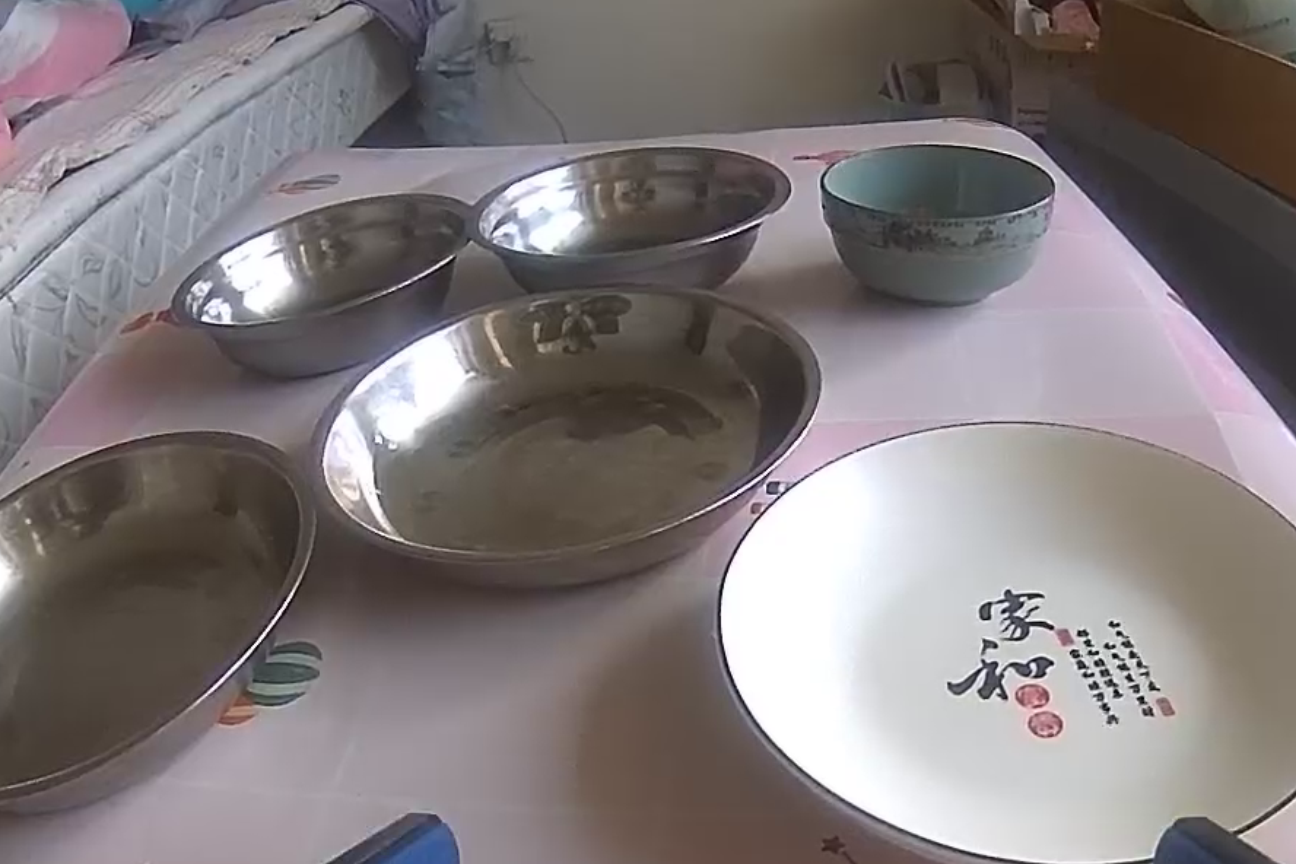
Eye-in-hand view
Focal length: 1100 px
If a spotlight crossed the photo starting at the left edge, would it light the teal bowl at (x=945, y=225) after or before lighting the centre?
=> After
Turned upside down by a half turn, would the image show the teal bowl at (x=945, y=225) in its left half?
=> Yes
